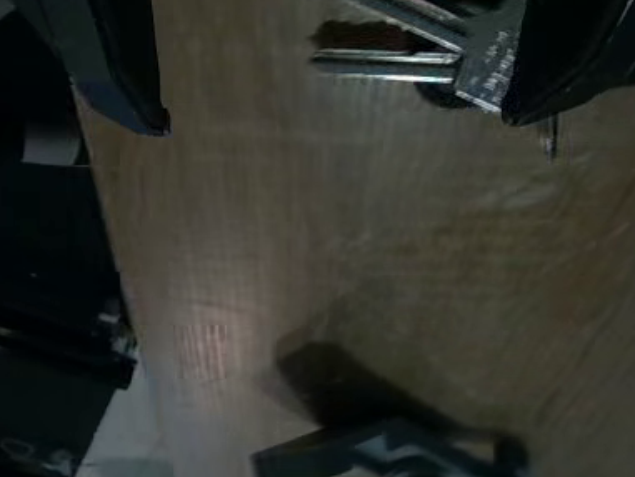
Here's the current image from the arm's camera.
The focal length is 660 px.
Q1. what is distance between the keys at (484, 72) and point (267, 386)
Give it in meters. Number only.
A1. 0.173

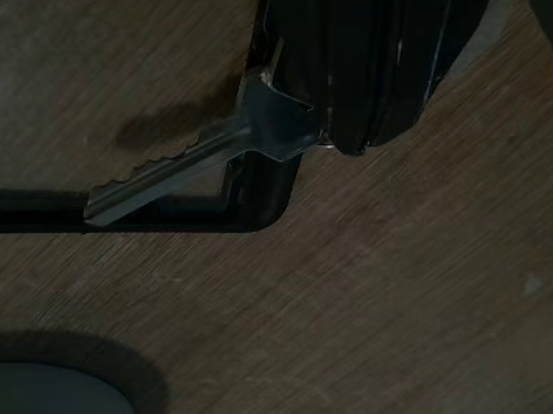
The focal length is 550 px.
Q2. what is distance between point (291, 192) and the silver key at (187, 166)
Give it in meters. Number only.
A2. 0.043

